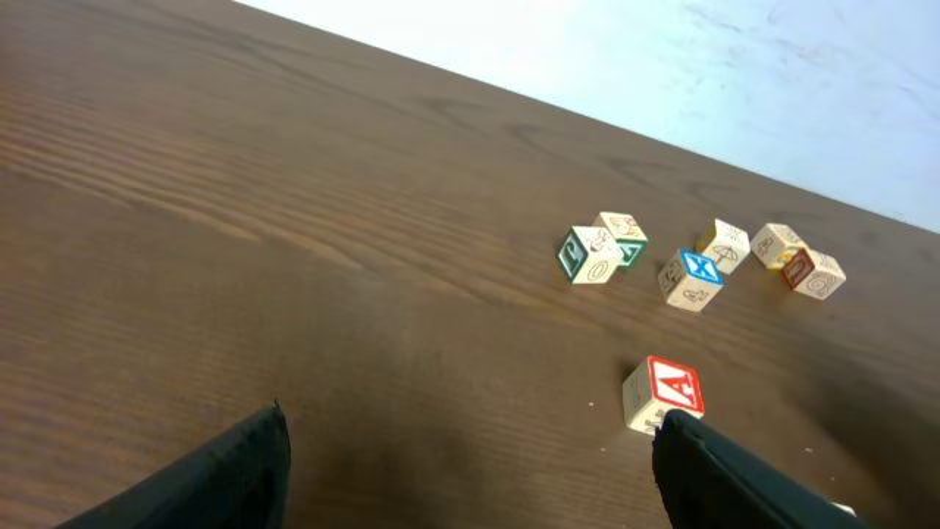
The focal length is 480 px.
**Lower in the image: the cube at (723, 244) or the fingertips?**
the fingertips

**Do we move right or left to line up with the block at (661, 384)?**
right

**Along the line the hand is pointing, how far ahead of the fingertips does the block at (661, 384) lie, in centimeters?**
around 12.8 centimeters

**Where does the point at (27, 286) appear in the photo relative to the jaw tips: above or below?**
above

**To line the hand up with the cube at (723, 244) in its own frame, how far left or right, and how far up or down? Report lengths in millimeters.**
203 millimeters right, then 83 millimeters down

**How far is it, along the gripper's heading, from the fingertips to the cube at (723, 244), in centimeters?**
around 28.4 centimeters

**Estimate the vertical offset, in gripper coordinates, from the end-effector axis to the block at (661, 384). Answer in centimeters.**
9.5 centimeters down

